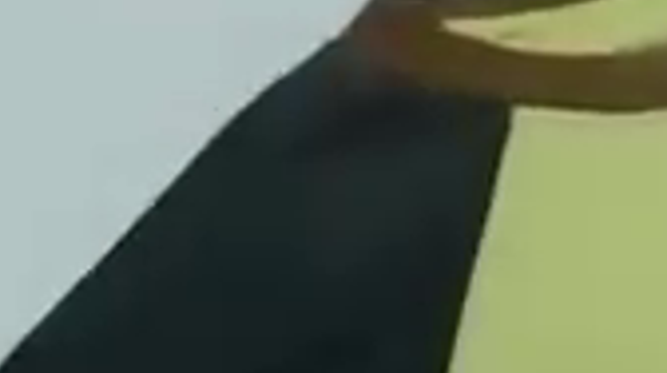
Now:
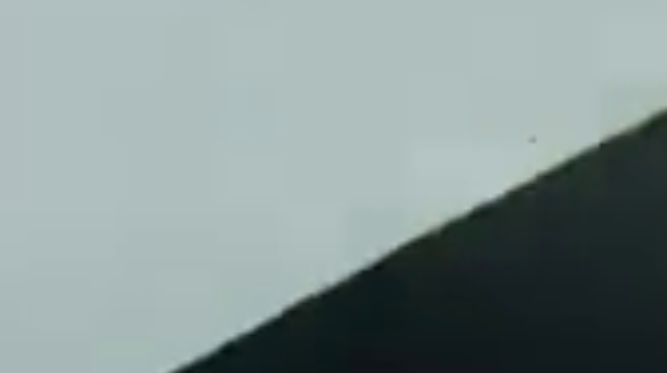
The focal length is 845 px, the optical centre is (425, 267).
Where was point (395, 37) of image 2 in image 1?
out of view
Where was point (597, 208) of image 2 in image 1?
out of view
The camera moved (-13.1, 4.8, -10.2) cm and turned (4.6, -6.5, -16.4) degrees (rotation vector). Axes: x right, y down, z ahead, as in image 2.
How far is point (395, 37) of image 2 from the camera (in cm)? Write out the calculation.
Same point in image 1: out of view, so can't triangulate
Estimated depth ≈ 26.9 cm
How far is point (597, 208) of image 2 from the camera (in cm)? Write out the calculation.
Same point in image 1: out of view, so can't triangulate
Estimated depth ≈ 22.2 cm
